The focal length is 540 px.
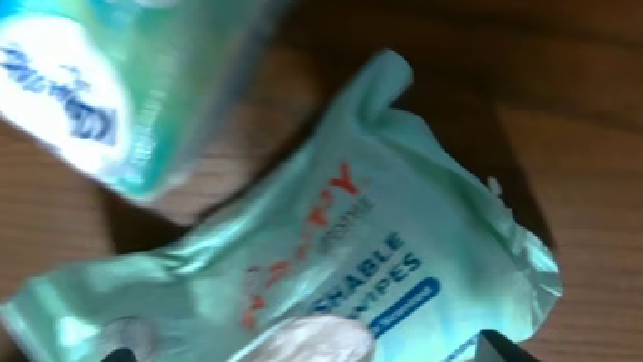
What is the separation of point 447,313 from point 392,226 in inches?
0.80

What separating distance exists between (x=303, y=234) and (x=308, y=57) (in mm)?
43

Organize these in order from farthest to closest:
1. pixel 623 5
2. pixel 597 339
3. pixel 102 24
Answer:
pixel 597 339 > pixel 623 5 > pixel 102 24

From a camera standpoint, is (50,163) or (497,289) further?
(50,163)

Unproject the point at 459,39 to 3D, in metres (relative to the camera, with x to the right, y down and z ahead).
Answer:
(0.032, -0.033, 0.127)

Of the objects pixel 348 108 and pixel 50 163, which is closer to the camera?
pixel 348 108

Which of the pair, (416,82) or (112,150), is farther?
(416,82)

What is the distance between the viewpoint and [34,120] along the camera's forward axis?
0.359ft

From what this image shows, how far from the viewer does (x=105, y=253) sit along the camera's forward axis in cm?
14.7

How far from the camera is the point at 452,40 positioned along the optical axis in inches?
5.01

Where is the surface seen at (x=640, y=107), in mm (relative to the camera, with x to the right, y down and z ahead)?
(74, -17, 129)

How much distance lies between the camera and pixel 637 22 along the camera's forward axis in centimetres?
12.4

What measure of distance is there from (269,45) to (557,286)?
0.285 ft

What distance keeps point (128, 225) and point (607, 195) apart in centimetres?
12.3

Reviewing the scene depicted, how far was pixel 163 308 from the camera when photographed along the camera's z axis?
0.415 feet

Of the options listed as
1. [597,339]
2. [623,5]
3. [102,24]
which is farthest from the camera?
[597,339]

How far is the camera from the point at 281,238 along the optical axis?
0.401 ft

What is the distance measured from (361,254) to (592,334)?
7.7 centimetres

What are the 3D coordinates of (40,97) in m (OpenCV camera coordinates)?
(-0.057, -0.017, 0.107)

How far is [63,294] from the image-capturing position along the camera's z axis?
120 millimetres

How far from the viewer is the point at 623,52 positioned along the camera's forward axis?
12.6cm

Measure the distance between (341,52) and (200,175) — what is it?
0.048 meters

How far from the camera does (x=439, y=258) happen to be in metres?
0.108
